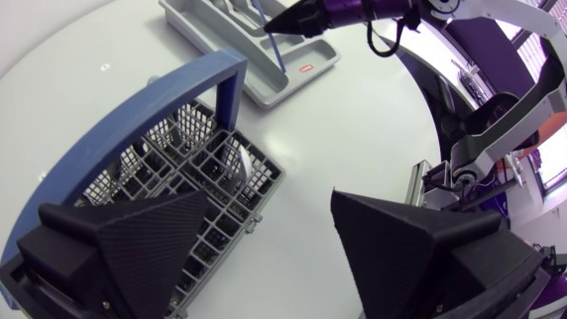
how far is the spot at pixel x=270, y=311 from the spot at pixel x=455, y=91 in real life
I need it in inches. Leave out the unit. 53.2
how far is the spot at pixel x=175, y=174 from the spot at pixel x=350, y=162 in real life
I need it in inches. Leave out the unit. 12.2
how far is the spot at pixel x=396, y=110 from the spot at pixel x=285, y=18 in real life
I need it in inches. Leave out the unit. 16.9
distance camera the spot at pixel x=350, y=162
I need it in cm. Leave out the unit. 39.6
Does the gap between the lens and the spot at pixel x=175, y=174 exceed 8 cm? Yes.
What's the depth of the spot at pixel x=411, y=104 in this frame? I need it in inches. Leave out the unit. 22.9
